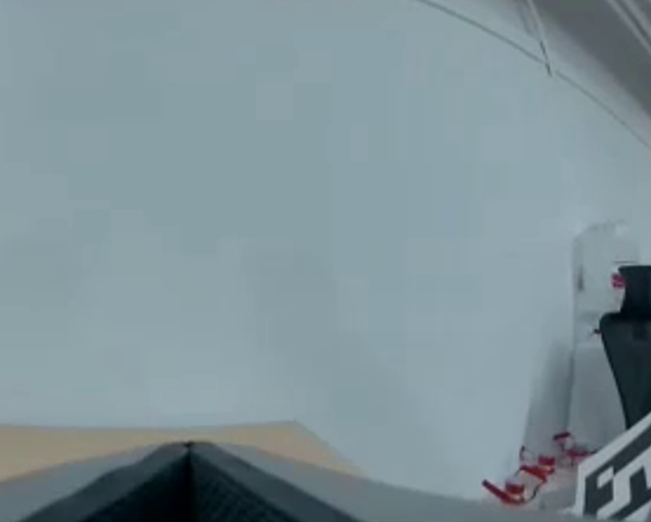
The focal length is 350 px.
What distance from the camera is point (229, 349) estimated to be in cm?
66.7

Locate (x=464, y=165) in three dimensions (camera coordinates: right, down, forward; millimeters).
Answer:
(406, -267, 1062)

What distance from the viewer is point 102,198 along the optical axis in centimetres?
55.7

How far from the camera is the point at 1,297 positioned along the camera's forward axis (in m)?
0.444

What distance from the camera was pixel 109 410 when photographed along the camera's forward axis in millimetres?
538

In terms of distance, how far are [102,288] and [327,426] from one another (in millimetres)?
571

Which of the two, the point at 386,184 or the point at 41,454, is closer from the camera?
the point at 41,454

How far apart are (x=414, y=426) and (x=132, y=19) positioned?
3.856 feet

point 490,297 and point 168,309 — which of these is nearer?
point 168,309

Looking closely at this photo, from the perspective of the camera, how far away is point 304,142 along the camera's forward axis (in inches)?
31.12

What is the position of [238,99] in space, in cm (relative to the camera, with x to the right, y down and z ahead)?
(-16.7, -35.0, 71.8)

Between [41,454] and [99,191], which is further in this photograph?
[99,191]

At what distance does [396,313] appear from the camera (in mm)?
882

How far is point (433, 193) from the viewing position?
3.218ft

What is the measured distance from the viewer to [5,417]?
1.414 ft

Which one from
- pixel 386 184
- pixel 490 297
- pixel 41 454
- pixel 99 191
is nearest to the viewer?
pixel 41 454

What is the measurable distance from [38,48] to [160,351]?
2.249 ft

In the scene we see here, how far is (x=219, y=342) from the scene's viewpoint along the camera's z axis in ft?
2.158

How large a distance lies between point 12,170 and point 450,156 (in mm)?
1076

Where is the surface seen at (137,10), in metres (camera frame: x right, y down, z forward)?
(-0.364, -0.571, 0.618)

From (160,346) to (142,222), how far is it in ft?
0.796

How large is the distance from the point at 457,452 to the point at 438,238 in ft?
1.959

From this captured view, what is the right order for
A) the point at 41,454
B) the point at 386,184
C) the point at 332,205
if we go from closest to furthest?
the point at 41,454 → the point at 332,205 → the point at 386,184
